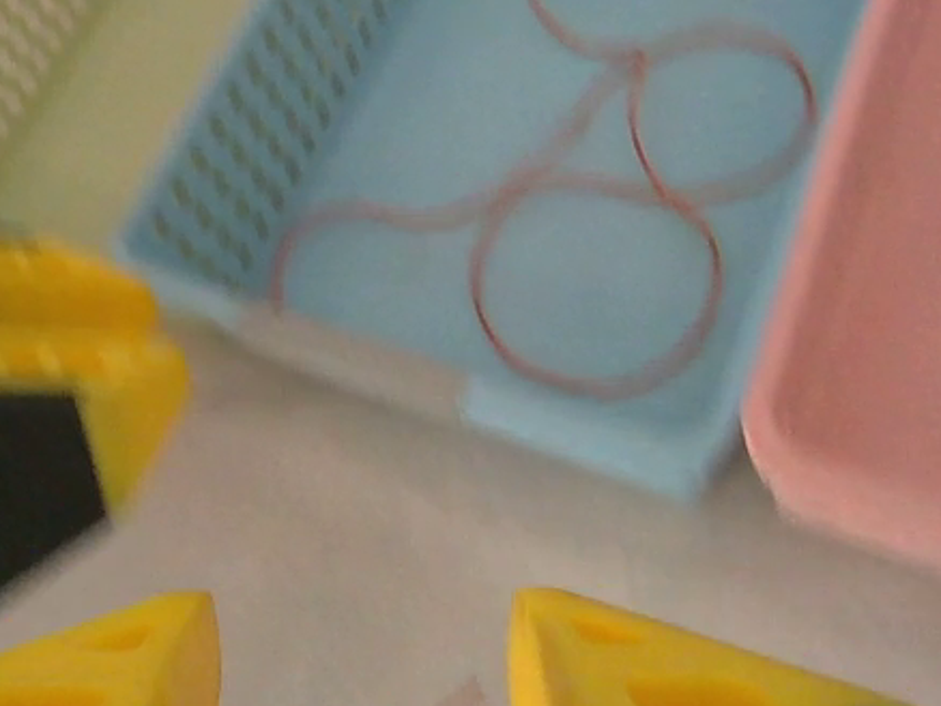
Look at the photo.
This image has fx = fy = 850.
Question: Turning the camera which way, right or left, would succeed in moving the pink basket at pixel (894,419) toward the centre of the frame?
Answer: right

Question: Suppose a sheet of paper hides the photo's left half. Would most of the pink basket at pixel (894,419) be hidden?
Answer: no

